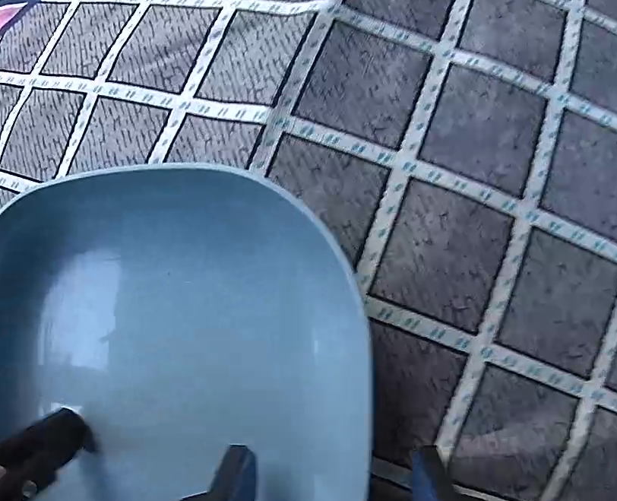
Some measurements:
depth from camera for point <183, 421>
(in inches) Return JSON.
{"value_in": 5.3}
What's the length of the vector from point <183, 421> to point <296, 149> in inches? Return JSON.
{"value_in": 3.6}
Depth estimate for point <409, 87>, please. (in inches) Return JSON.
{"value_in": 5.8}
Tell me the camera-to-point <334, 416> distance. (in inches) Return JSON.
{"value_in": 4.7}
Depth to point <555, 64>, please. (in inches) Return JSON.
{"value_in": 5.6}
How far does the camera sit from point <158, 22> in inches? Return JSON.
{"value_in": 6.5}
